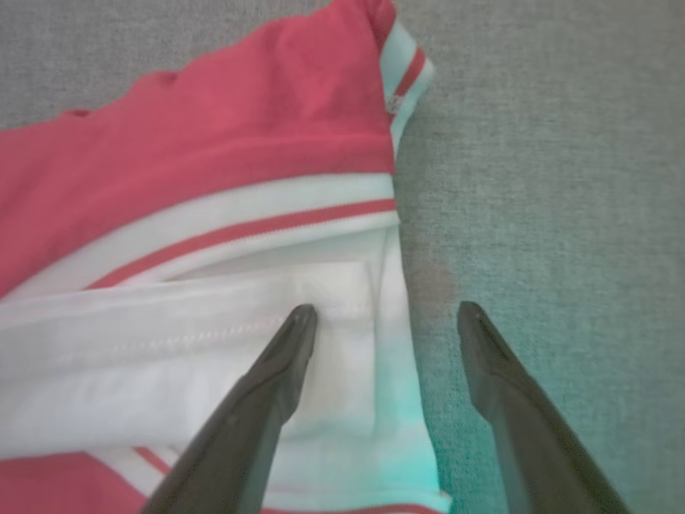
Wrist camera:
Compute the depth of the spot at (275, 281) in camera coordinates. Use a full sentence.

Relative to the camera, the spot at (275, 281) sits at a depth of 0.109 m.

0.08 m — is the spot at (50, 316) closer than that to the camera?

no

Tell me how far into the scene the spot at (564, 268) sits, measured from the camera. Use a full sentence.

In this image, the depth of the spot at (564, 268) is roughly 0.108 m.

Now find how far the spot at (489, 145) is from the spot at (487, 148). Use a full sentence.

Between the spot at (487, 148) and the spot at (489, 145), the distance is 0.001 m.

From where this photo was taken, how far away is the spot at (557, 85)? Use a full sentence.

In this image, the depth of the spot at (557, 85) is roughly 0.114 m.

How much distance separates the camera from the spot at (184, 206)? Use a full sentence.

The spot at (184, 206) sits 0.112 m from the camera.

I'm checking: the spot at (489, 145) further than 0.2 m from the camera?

no

